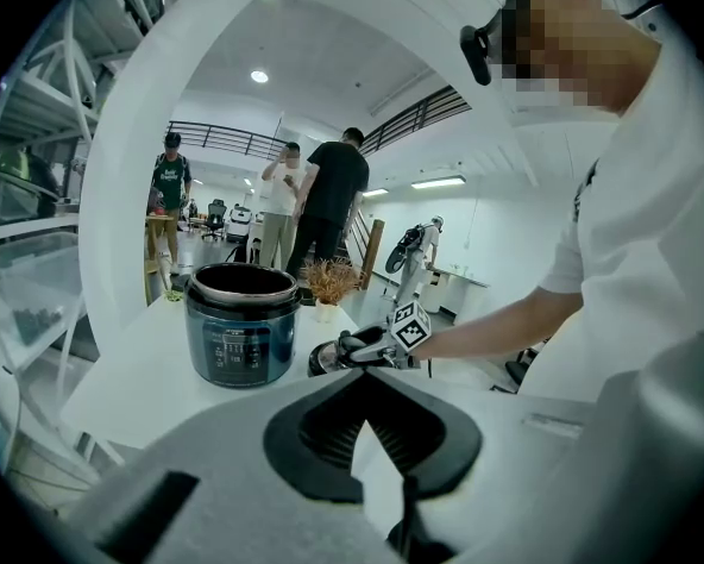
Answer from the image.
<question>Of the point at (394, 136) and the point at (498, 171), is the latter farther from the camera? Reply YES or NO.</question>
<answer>NO</answer>
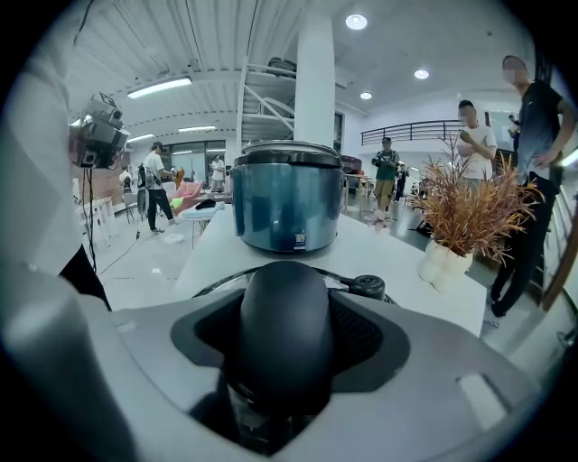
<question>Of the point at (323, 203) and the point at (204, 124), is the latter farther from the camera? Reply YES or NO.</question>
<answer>YES</answer>
